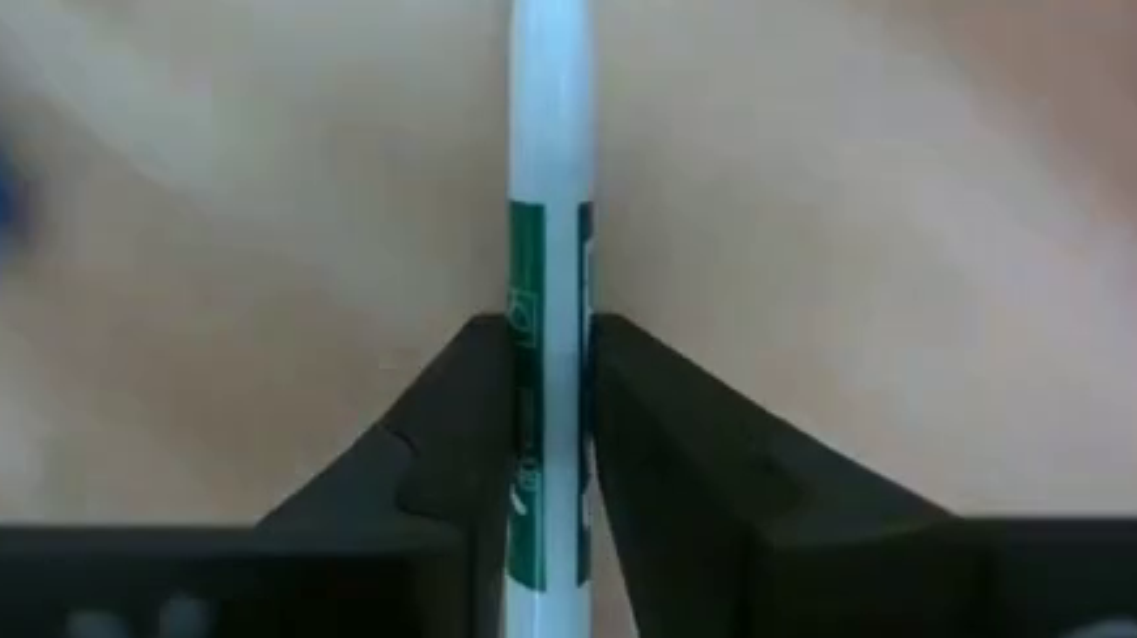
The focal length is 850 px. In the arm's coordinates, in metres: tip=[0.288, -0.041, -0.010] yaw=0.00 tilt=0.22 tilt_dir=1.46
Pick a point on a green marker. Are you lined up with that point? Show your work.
Green marker: pixel (547, 218)
Where the gripper would land: (545, 339)
Error right in the image ~ -0.001 m
Error up in the image ~ 0.017 m
Image right, in the arm's axes = (cos(yaw), sin(yaw)) = (cos(0.00), sin(0.00)) = (1.000, 0.000)
Image up, in the arm's axes = (-sin(yaw), cos(yaw)) = (0.000, 1.000)
Move = error right * image right + error up * image up = -0.001 * (1.000, 0.000) + 0.017 * (0.000, 1.000) = (-0.001, 0.017) m
New position = tip + move = (0.288, -0.041) + (-0.001, 0.017) = (0.287, -0.024) m
Distance to move = sqrt((-0.001)**2 + 0.017**2) = 0.017 m
Lined up (within 0.02 m)? 0.017 < 0.02, so yes
